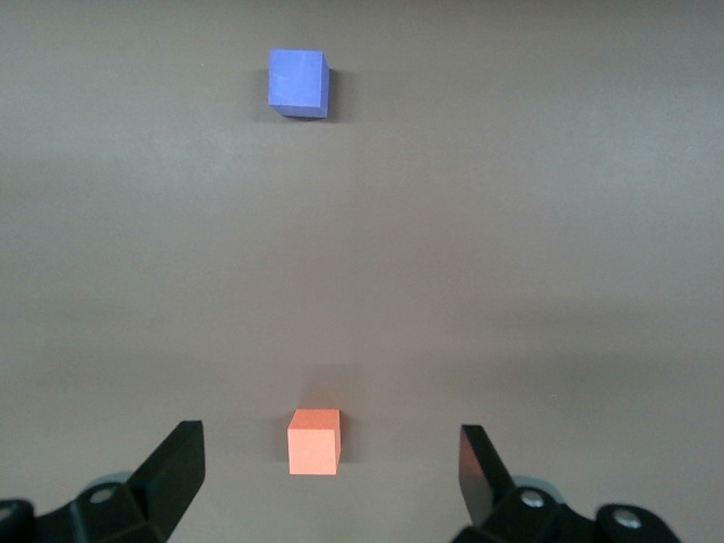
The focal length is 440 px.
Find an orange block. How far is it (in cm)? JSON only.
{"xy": [312, 434], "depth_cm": 54.9}
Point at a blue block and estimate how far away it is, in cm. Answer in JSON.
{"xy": [298, 72], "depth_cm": 48.1}
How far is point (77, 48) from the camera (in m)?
0.54
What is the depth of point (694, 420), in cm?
58.5
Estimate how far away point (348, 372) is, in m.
0.59
